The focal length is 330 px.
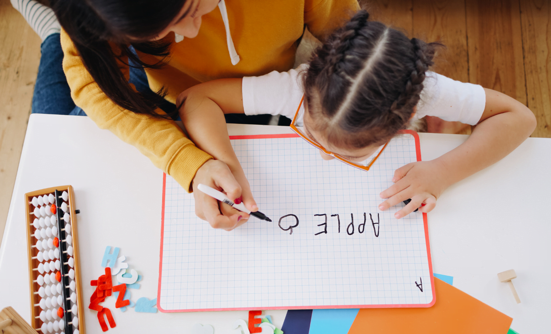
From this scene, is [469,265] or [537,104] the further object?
[537,104]

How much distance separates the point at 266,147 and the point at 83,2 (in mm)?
380

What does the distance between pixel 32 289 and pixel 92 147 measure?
0.28m

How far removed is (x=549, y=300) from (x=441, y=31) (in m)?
1.09

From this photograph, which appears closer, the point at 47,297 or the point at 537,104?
the point at 47,297

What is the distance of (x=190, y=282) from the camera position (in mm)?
600

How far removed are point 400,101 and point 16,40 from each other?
153 centimetres

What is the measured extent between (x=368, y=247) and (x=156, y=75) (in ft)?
1.98

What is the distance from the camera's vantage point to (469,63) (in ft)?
4.22

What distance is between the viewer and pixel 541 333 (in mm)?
554

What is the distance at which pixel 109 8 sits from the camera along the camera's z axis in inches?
14.9

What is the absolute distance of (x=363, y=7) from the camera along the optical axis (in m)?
0.75

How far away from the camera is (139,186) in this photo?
26.0 inches

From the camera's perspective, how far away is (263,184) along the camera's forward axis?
2.13ft

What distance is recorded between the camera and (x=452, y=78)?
1284 millimetres

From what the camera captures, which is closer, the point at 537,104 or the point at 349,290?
the point at 349,290

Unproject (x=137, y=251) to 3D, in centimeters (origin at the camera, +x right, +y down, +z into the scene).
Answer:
(-26, 16, 62)

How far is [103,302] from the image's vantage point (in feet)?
1.96

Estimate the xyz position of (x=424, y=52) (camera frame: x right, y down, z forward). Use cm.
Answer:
(22, -17, 49)

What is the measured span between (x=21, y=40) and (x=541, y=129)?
201 cm

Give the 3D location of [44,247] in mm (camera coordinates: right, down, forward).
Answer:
(-418, 145, 603)
